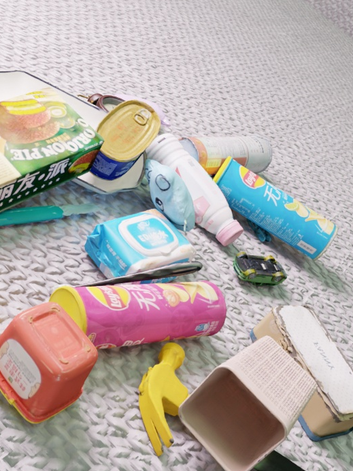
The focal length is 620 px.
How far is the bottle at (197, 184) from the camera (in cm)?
96.9
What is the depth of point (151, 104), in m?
1.083
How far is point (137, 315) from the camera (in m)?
0.673
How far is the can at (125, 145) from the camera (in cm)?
89.4
